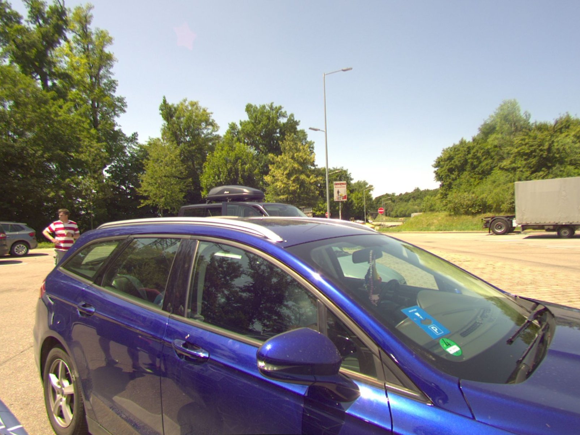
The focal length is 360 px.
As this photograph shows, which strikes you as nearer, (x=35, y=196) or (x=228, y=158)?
(x=35, y=196)

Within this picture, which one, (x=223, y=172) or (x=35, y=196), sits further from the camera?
(x=223, y=172)

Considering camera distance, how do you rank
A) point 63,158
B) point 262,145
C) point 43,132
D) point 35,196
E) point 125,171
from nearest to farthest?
point 35,196
point 63,158
point 43,132
point 125,171
point 262,145

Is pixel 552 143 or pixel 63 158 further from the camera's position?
pixel 552 143

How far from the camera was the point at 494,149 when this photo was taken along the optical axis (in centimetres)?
4794

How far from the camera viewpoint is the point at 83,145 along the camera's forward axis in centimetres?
2861

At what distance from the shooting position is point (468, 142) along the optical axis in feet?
167

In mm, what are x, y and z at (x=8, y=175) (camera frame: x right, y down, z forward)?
(-20397, -2934, 25244)

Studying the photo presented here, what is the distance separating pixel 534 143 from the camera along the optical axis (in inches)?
1443

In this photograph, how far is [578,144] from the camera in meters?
36.7

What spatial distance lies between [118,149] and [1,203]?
20680 millimetres

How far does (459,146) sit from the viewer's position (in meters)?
49.2

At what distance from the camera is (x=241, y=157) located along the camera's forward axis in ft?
118

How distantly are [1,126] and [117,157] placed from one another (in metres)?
13.0

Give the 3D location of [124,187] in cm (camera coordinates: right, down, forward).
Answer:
(-1920, -336, 4089)

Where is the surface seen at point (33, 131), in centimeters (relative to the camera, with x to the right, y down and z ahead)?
(-1803, -588, 2455)

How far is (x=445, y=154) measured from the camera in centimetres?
4889

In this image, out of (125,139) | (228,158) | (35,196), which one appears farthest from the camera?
(125,139)

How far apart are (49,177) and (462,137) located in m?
47.2

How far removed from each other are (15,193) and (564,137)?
5315 cm

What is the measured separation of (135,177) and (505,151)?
39.9 meters

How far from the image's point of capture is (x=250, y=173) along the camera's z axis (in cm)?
3577

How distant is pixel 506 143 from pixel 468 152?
4.64m
